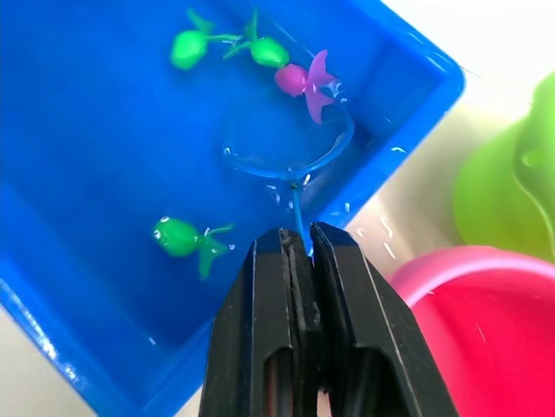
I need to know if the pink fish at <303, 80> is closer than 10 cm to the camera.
no
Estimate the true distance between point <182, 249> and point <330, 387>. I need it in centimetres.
approx. 11.9 cm
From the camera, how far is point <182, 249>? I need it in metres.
approx. 0.166 m
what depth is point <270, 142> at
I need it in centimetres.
approx. 18.7 cm
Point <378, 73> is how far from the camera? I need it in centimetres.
approx. 16.1 cm
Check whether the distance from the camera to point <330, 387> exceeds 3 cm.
yes
